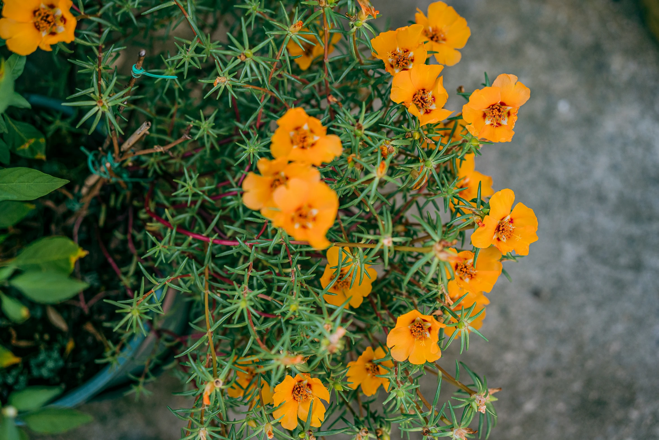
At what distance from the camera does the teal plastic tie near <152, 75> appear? Around 0.284 meters.
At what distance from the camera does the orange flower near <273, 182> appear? Around 0.255 meters.
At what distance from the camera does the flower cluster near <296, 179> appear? Around 0.228 meters.
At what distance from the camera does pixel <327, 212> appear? Around 0.232 meters.
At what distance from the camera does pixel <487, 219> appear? Around 0.277 meters.
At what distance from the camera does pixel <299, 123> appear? Around 0.250 meters.
